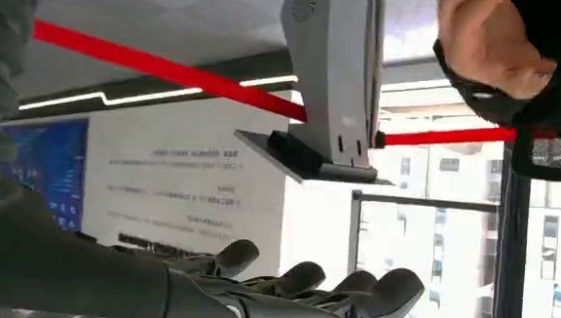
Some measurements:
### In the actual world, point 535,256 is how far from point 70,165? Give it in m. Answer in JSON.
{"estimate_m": 5.33}

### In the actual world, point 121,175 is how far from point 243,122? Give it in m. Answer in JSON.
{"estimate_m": 1.97}

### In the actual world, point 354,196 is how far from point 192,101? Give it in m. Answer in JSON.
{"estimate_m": 1.76}

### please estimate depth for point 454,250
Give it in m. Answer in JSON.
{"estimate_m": 3.36}

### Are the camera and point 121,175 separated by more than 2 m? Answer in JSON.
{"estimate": true}

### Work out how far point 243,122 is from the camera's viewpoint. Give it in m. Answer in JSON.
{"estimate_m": 3.54}

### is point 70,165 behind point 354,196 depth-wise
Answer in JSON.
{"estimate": true}

